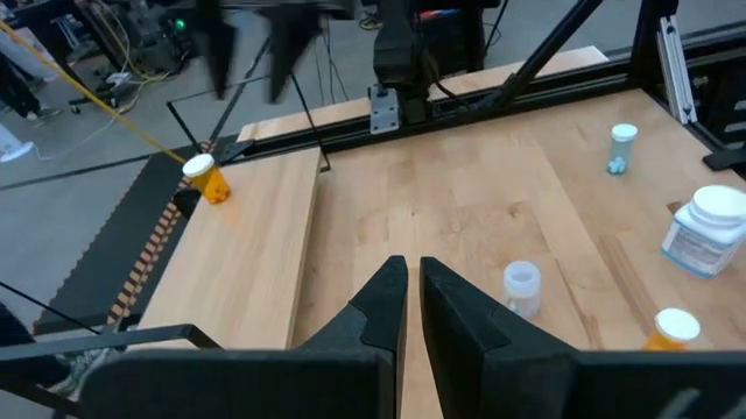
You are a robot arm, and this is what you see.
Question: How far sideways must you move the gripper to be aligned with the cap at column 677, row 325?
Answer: Right: 0.217 m

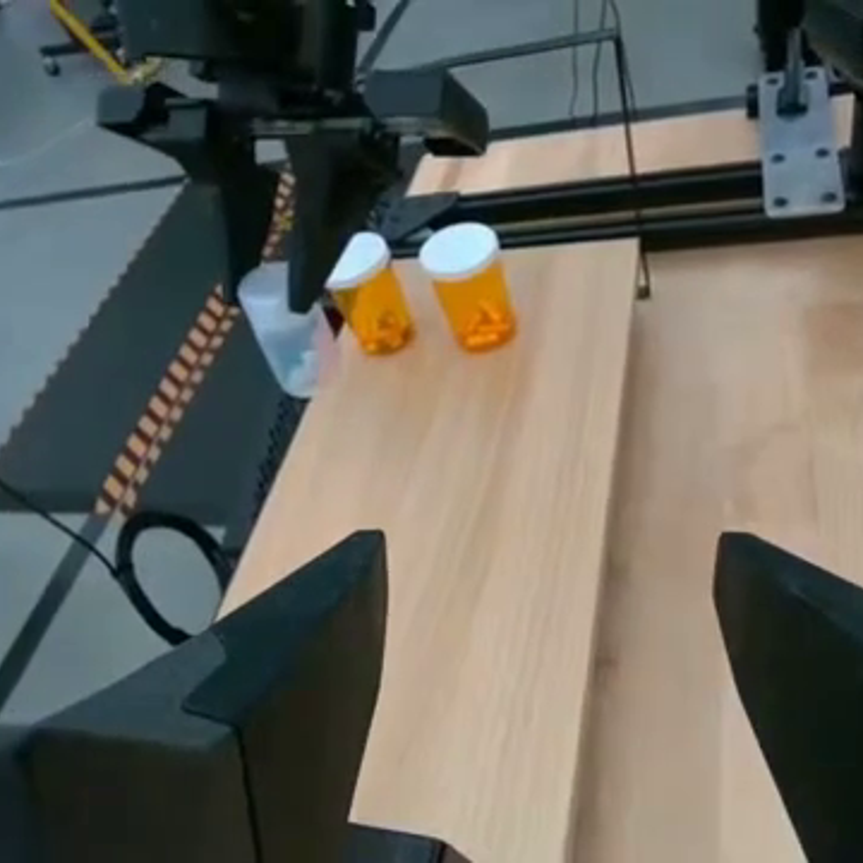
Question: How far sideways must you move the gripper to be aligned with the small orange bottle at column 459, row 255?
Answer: Left: 0.022 m

